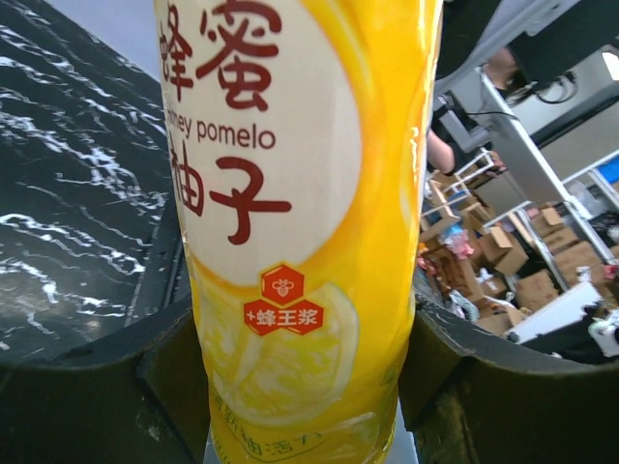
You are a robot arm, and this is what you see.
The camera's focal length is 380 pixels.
**Question:** What's the distance from my viewpoint to the point at (504,249) in cm? Format: JSON
**Answer:** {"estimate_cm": 361.5}

**Question:** the point at (101,128) further from lens than the point at (339,203)
Format: JSON
**Answer:** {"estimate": true}

**Question:** Would you say the point at (473,143) is behind the point at (127,376), depth-wise, from the camera's view? Format: JSON
**Answer:** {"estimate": true}

**Question:** How far off is the point at (339,203) from the point at (101,128) in cm? Format: JSON
**Answer:** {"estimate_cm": 54.9}

**Question:** What's the z-distance of the point at (21,352) from the camera in cm? Format: JSON
**Answer:** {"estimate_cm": 31.5}

**Question:** How much distance separates the camera from the point at (113,138) in cm? Format: JSON
**Answer:** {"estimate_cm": 51.6}

**Question:** Next, the distance between the point at (504,249) and the point at (21,352). (in cm) Format: JSON
**Answer:** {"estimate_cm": 391.6}

